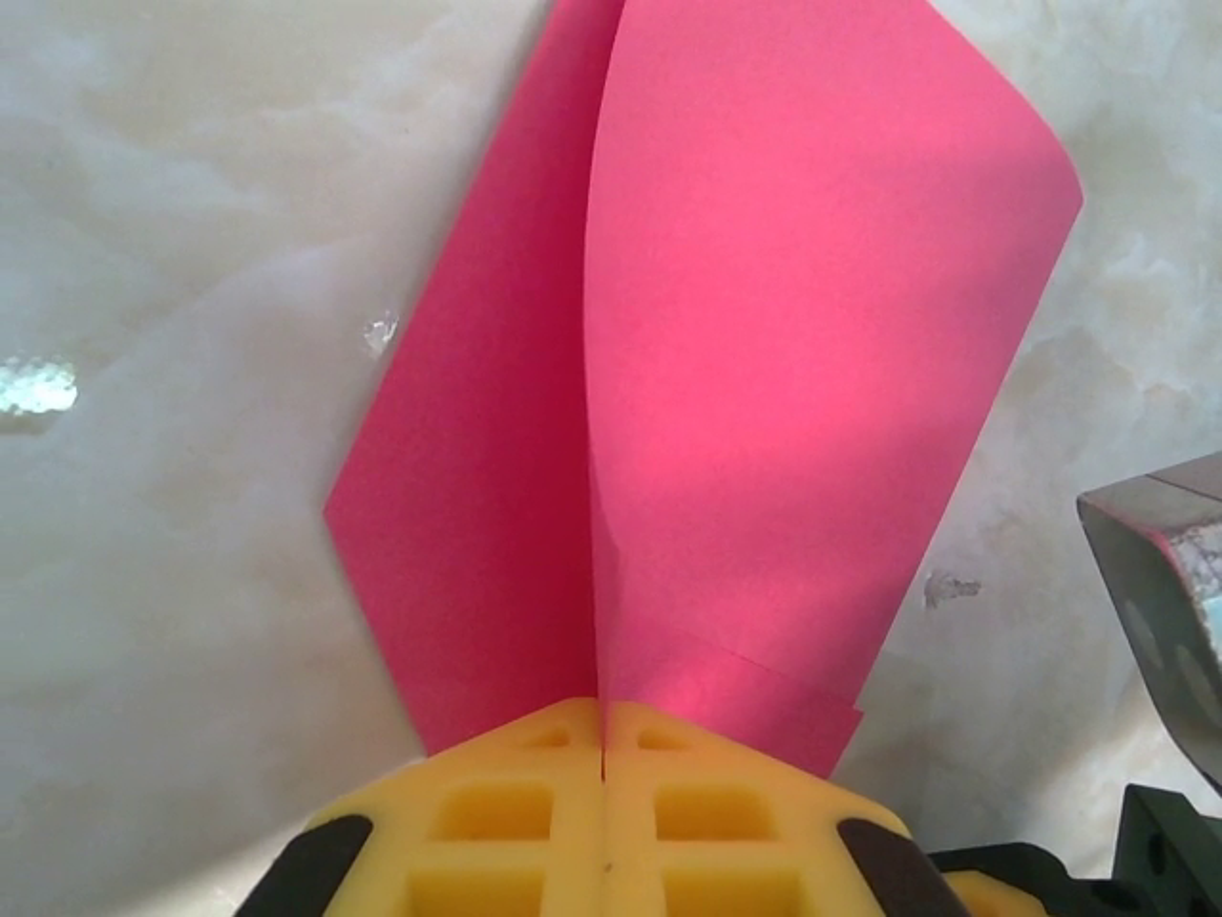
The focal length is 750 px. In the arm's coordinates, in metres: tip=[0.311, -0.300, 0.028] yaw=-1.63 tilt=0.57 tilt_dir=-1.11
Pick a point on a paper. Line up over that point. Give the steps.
Paper: pixel (749, 323)
Spot straight below the gripper: (561, 696)
Offset right in the picture ≈ 0.029 m
Offset up in the picture ≈ 0.051 m
Picture right, in the arm's axes = (cos(yaw), sin(yaw)) = (cos(-1.63), sin(-1.63)) = (-0.059, -0.998)
Picture up, in the arm's axes = (-sin(yaw), cos(yaw)) = (0.998, -0.059)
Move = offset right · picture right + offset up · picture up = 0.029 · (-0.059, -0.998) + 0.051 · (0.998, -0.059) = (0.049, -0.032) m
New position = tip + move = (0.311, -0.300) + (0.049, -0.032) = (0.360, -0.332) m
Length of the move = √(0.049² + (-0.032)²) = 0.059 m
Lined up to begin with (within 0.02 m)? 0.059 ≥ 0.02, so no
